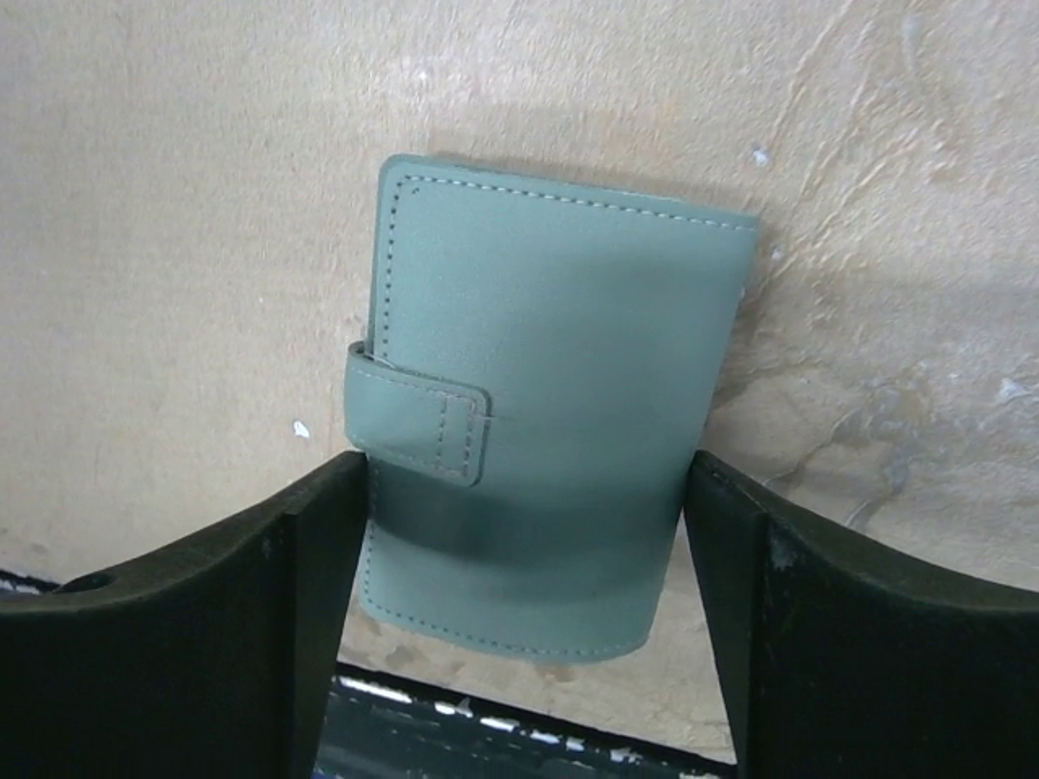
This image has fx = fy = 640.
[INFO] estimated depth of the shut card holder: 4.9 inches.
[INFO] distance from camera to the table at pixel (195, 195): 6.6 inches.
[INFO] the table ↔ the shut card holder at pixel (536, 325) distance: 4.3 inches.
